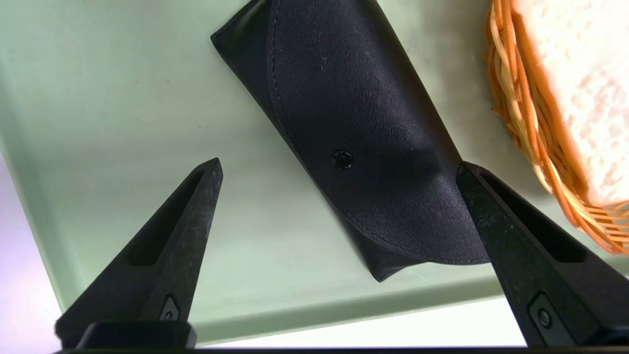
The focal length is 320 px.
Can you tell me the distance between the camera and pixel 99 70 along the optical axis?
0.163 meters

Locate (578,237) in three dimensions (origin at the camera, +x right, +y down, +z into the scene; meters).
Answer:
(0.169, 0.037, 0.200)

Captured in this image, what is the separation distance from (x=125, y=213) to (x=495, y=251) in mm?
184

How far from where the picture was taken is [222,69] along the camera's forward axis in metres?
0.166

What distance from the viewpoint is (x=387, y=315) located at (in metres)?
0.199

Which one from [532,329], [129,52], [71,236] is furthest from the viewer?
[71,236]

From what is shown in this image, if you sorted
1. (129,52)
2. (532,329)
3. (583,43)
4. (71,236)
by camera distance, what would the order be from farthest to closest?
(71,236), (129,52), (583,43), (532,329)

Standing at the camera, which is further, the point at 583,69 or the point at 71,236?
the point at 71,236

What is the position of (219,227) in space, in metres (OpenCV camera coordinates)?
(-0.055, 0.028, 0.185)

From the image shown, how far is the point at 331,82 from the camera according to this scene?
0.135 metres

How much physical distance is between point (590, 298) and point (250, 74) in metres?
0.142

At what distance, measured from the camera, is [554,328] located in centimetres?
7.2

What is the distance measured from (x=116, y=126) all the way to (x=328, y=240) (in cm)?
13.4

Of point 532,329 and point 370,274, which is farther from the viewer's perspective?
point 370,274

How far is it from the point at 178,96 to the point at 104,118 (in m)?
0.042

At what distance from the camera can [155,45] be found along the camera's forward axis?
0.530 feet

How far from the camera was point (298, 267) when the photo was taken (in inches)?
7.63

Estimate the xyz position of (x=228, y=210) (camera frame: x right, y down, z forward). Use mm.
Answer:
(-49, 18, 183)

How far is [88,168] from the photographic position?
173 millimetres

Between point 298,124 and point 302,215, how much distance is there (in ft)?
0.205

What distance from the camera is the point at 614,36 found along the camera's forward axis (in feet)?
0.412

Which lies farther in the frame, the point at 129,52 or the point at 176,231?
the point at 129,52

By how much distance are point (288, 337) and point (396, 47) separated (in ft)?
0.599
